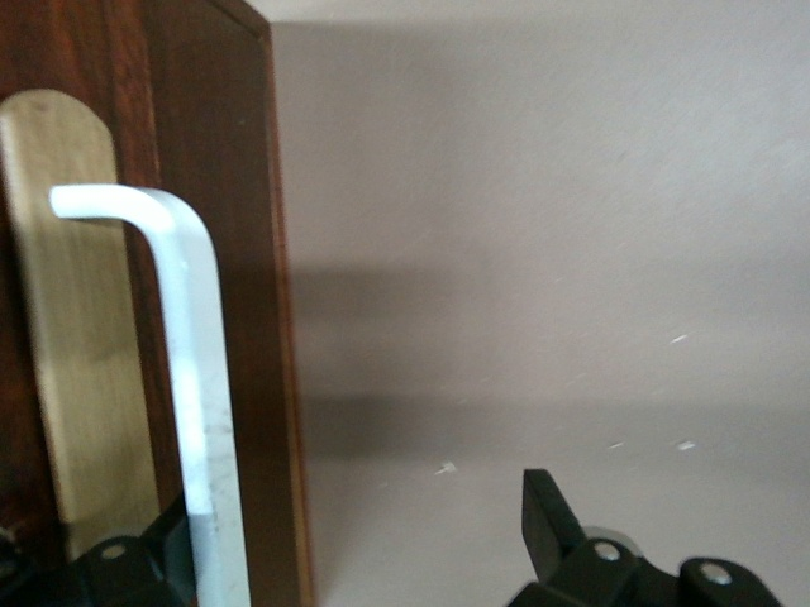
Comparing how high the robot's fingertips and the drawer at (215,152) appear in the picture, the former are lower.
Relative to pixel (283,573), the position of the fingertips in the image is higher.
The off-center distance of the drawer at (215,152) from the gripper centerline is 6.7 centimetres to the left.
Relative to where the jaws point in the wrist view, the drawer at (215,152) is 12.2 centimetres up.
